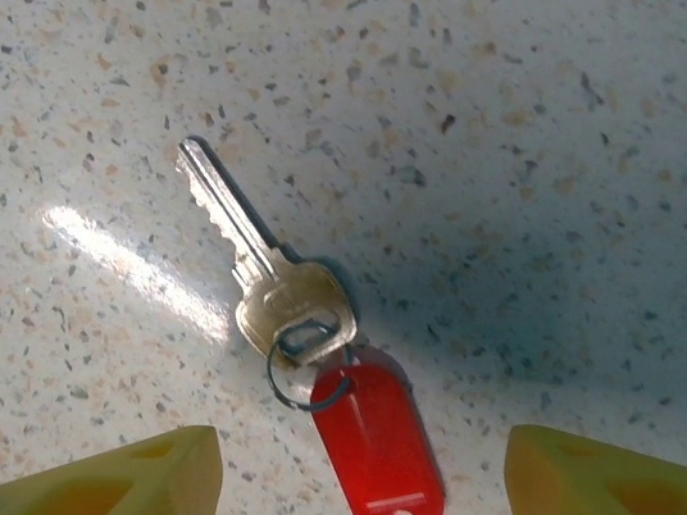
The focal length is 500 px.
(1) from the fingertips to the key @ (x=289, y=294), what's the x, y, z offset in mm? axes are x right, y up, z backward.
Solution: [-15, 28, -15]
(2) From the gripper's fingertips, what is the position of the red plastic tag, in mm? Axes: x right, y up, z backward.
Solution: [3, -5, -20]
